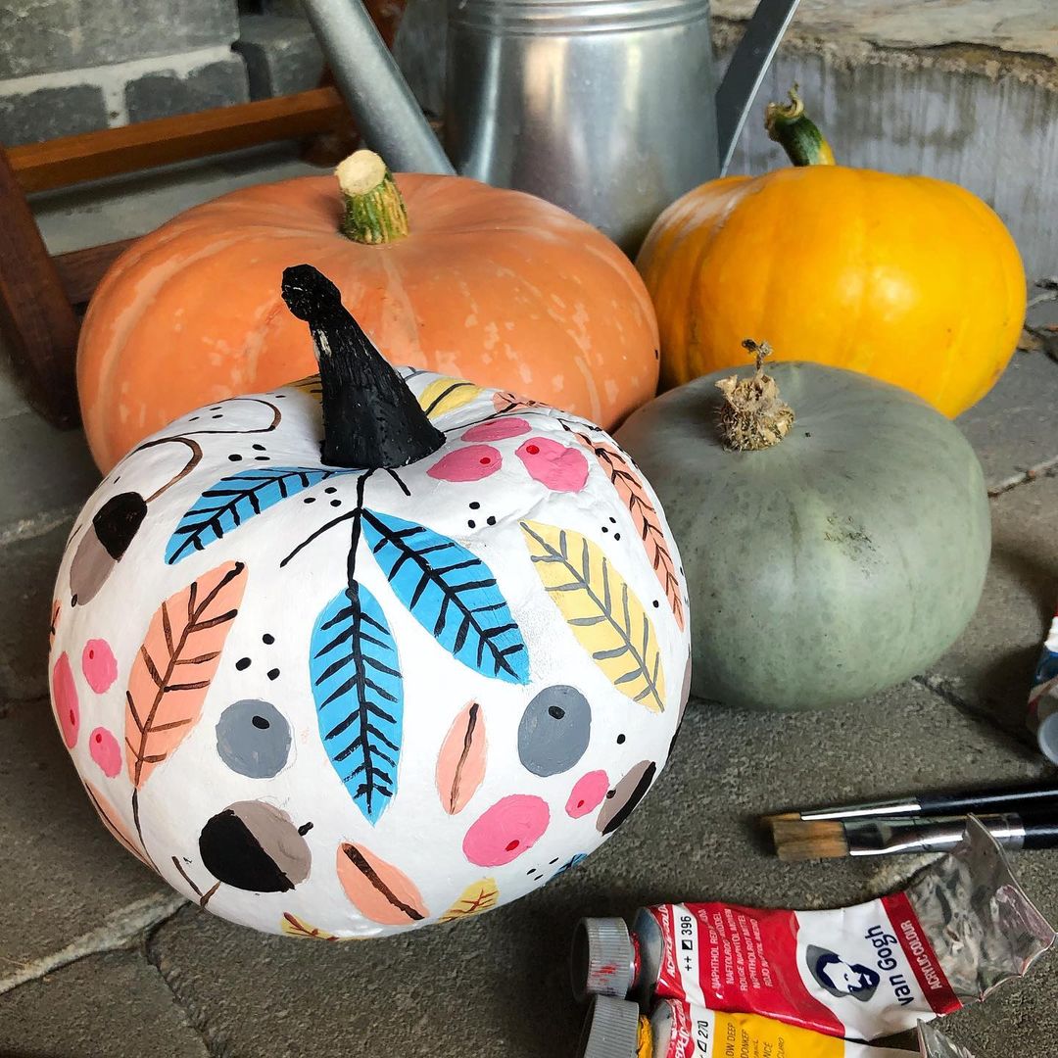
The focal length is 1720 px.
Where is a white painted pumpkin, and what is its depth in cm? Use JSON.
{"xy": [367, 650], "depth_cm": 55.6}
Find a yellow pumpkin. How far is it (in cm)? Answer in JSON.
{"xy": [836, 273], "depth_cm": 87.8}
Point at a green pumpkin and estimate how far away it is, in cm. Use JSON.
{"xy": [817, 534], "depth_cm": 70.0}
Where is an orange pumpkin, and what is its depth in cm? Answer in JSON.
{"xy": [395, 287], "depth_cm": 79.6}
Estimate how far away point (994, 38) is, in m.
1.160
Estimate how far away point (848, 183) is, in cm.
89.8
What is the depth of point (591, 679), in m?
0.581
